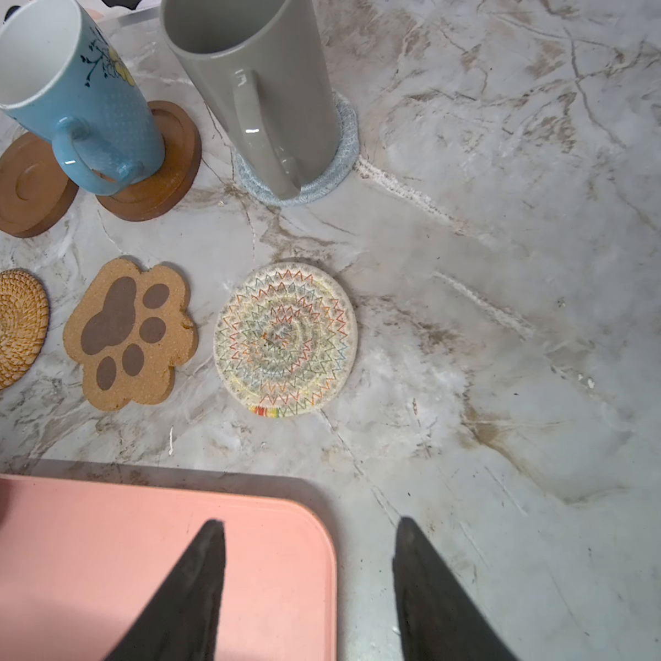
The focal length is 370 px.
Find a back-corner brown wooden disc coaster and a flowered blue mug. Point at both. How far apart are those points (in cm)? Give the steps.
Back-corner brown wooden disc coaster: pixel (150, 198), depth: about 32.0 cm
Flowered blue mug: pixel (58, 79), depth: about 22.5 cm
Offset across the image: about 4.0 cm
Depth offset = 32.0 - 22.5 = 9.5 cm
Total distance = sqrt(offset across the image^2 + depth offset^2) = sqrt(4.0^2 + 9.5^2) = 10.3 cm
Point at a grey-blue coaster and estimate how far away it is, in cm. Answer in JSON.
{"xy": [348, 150], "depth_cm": 28.1}
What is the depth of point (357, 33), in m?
0.311
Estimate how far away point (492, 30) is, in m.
0.278
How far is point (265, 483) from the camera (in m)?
0.250
